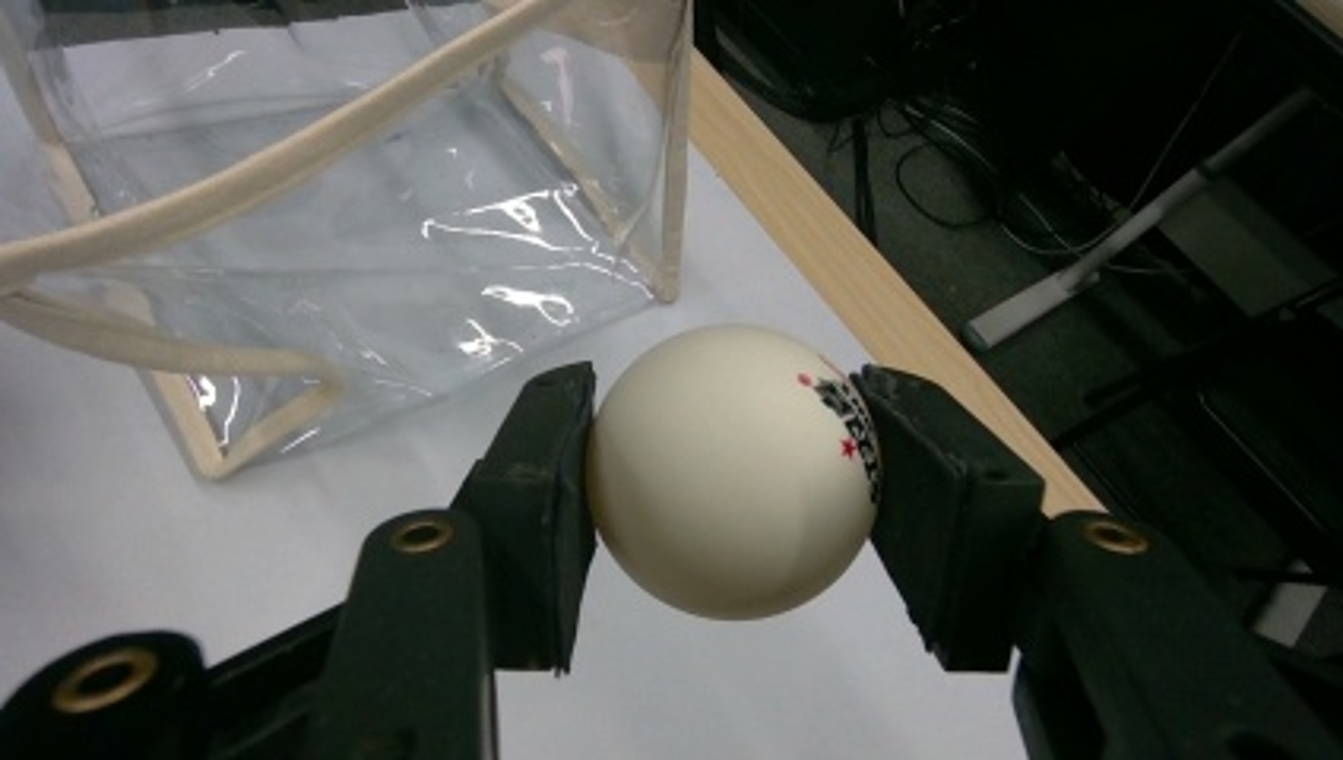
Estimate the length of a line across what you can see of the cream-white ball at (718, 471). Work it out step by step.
Physical size ~ 3.6 cm
Opposite edges: (590, 471), (878, 471)
Apparent size = 878 - 590 = 288 px
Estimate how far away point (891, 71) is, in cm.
163.6
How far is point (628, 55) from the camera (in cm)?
28.1
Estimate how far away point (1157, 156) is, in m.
1.487
